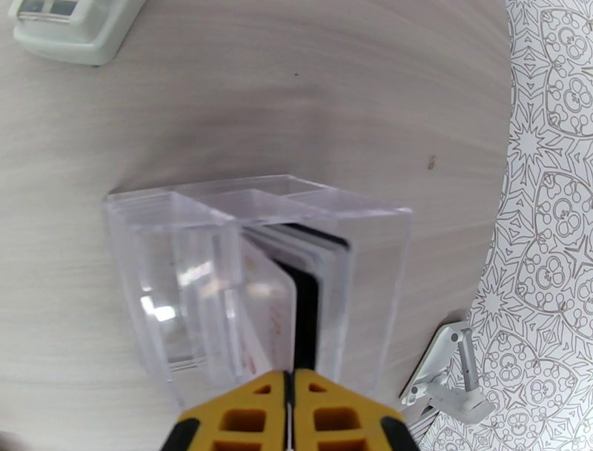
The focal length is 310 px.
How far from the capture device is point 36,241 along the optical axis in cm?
10.5

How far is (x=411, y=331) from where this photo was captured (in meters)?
0.256

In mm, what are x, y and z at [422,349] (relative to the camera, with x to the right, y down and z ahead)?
(131, 123, 282)

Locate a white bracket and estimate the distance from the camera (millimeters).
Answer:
(445,378), 312 millimeters

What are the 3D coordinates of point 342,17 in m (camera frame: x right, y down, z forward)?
(0.026, -0.115, 0.138)

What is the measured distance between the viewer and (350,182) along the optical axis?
0.569 ft

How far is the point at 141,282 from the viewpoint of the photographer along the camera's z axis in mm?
136

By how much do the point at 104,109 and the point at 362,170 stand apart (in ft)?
0.459

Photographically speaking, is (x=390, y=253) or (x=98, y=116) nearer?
(x=98, y=116)

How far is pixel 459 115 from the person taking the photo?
200mm

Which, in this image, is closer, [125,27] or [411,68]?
[125,27]

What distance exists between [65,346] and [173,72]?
0.500 ft

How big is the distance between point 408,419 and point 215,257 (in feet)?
1.286

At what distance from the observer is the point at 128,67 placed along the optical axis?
0.104 metres

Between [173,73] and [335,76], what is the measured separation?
0.082 meters

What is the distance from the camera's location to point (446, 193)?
217 mm

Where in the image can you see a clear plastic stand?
[370, 245]

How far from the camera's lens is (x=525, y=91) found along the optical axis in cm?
26.2

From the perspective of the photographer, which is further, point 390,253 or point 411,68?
point 390,253
